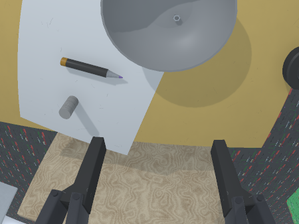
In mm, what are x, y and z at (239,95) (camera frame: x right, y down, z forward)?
(174, -32, 356)

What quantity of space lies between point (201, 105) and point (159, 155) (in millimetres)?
515

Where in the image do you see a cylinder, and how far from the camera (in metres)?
(68, 107), 0.355 metres

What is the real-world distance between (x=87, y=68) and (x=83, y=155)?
1.908 ft

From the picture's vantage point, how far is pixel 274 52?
296 mm

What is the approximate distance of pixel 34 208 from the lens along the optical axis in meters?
0.577

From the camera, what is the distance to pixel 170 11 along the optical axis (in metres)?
0.272

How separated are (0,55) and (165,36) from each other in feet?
1.168

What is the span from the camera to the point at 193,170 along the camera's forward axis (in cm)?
78.5

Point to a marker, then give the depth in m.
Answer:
(88, 68), 0.328 m

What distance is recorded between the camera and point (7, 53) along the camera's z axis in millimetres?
332

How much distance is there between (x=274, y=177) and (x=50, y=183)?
2.124 m

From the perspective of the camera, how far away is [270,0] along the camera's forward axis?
24.3 cm

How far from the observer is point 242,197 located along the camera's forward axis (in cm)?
10.1

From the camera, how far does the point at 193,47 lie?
0.928ft

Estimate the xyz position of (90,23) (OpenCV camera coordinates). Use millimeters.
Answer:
(-99, -145, 294)
